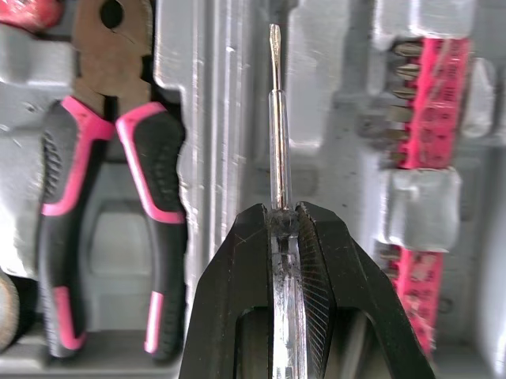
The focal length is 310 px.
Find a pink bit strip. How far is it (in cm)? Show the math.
Pixel: (93, 128)
Edges: (70, 210), (89, 109)
Size in the image = √((89 - 70)² + (210 - 109)²) = 103 px
True size ≈ 3.7 cm
Distance from the camera = focal length · true size / size in the image = 310 · 3.7 / 103 = 11.1 cm
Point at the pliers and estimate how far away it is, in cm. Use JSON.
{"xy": [77, 133], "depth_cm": 10.6}
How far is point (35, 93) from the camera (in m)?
0.11
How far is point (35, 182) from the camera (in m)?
0.11
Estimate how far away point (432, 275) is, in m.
0.12
